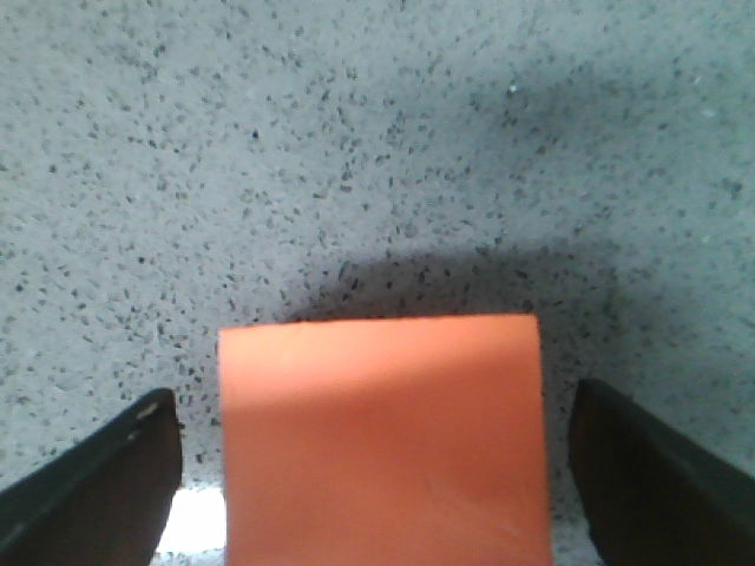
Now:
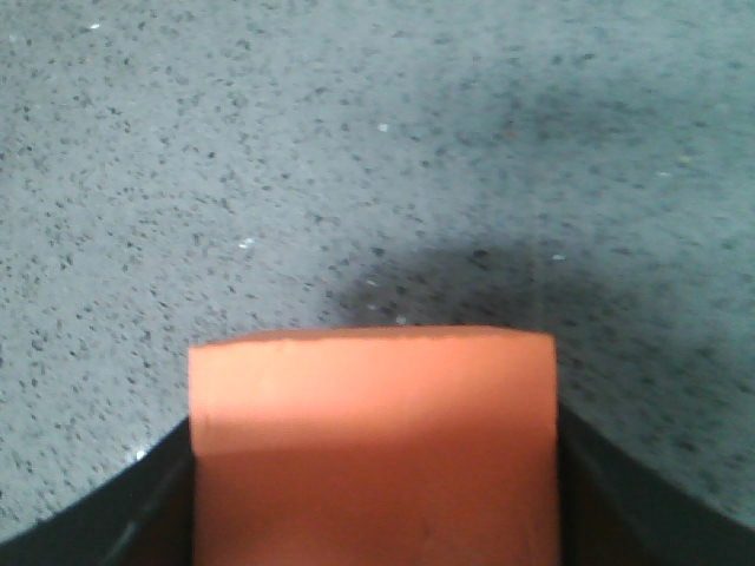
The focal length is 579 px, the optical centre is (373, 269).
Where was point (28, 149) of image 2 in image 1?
out of view
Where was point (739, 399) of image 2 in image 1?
out of view
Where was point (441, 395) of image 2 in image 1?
moved
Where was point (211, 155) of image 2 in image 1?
out of view
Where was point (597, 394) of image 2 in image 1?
out of view
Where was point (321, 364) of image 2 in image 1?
moved
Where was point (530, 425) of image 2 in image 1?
moved
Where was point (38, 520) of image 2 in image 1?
out of view
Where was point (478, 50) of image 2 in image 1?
out of view
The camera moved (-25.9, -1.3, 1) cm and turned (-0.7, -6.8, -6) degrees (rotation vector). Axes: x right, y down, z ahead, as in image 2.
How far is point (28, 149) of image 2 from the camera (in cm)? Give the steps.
Match in image 1: out of view, so can't triangulate
Depth by eye ≈ 20.5 cm
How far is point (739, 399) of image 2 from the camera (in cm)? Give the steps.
Match in image 1: out of view, so can't triangulate
Depth by eye ≈ 17.3 cm
